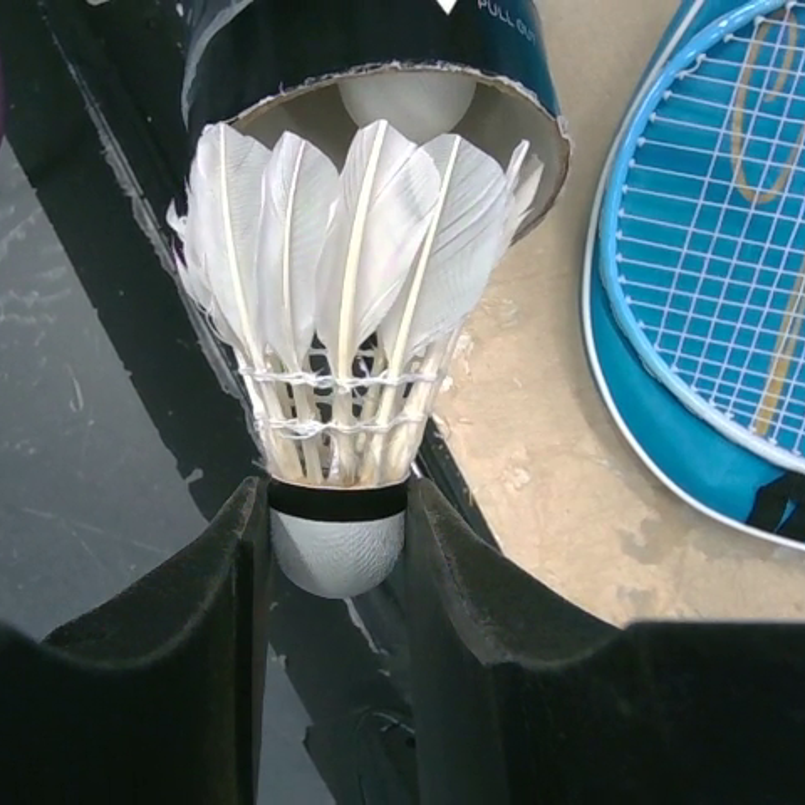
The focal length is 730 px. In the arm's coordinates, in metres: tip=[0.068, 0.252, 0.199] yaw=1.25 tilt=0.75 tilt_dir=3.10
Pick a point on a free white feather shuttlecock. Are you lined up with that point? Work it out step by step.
Free white feather shuttlecock: at (336, 264)
Spot straight below the gripper: (339, 488)
Offset right in the image ≈ 0.006 m
Offset up in the image ≈ 0.044 m
Image right, in the arm's axes = (cos(yaw), sin(yaw)) = (cos(1.25), sin(1.25)) = (0.315, 0.949)
Image up, in the arm's axes = (-sin(yaw), cos(yaw)) = (-0.949, 0.315)
Move = offset right · image right + offset up · image up = 0.006 · (0.315, 0.949) + 0.044 · (-0.949, 0.315) = (-0.040, 0.020) m
Target = tip + move = (0.068, 0.252) + (-0.040, 0.020) = (0.028, 0.272) m
Distance to move = √((-0.040)² + 0.020²) = 0.045 m
Lined up (within 0.02 m)? 0.045 ≥ 0.02, so no
